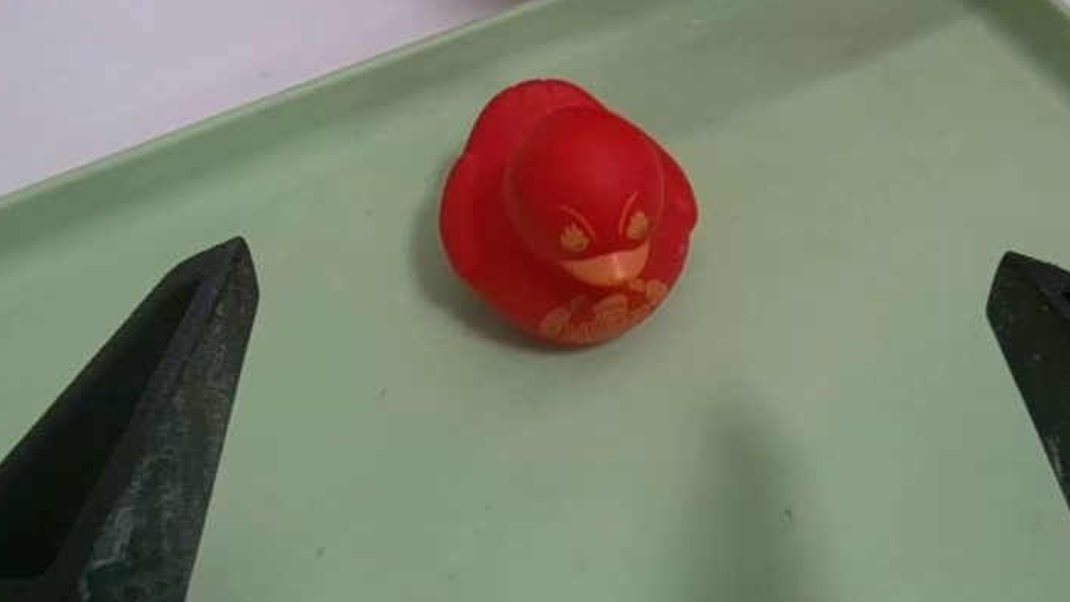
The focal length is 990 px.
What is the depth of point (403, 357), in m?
0.19
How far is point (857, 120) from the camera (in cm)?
21.6
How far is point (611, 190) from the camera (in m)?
0.16
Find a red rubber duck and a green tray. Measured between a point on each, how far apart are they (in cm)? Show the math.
Red rubber duck: at (570, 199), depth ≈ 15.7 cm
Green tray: at (645, 582), depth ≈ 16.1 cm
Offset in the image plane ≈ 6.3 cm
Depth offset = 16.1 − 15.7 = 0.4 cm
Straight-line distance = √(offset in the image plane² + depth offset²) = √(6.3² + 0.4²) = 6.3 cm
